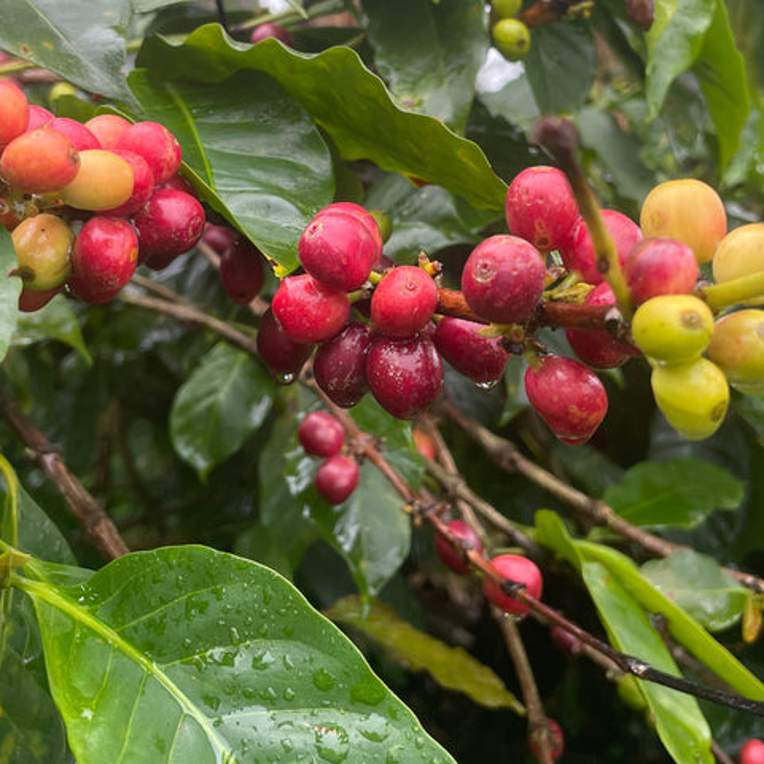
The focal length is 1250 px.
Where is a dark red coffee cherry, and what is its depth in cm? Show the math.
Location: (405, 374)
Edge pixels: (393, 339), (416, 417)
Apparent size = sqrt((416 - 393)^2 + (417 - 339)^2) = 81 px
True size ≈ 1.4 cm
Distance = focal length * true size / apparent size = 1250 * 1.4 / 81 = 21.6 cm
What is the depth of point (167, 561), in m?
0.24
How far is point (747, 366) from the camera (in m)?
0.19
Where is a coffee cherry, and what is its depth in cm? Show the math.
Location: (567, 397)
Edge pixels: (538, 360), (592, 433)
Apparent size = sqrt((592 - 538)^2 + (433 - 360)^2) = 91 px
True size ≈ 1.5 cm
Distance = focal length * true size / apparent size = 1250 * 1.5 / 91 = 20.6 cm
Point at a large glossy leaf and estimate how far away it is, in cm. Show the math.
Location: (341, 109)
Edge pixels: (150, 38), (503, 185)
Apparent size = sqrt((503 - 150)^2 + (185 - 38)^2) = 382 px
True size ≈ 7.9 cm
Distance = focal length * true size / apparent size = 1250 * 7.9 / 382 = 25.9 cm
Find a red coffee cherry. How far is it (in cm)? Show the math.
Location: (516, 575)
Edge pixels: (500, 608), (526, 557)
Apparent size = sqrt((526 - 500)^2 + (608 - 557)^2) = 57 px
True size ≈ 1.4 cm
Distance = focal length * true size / apparent size = 1250 * 1.4 / 57 = 30.7 cm
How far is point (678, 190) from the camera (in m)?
0.20
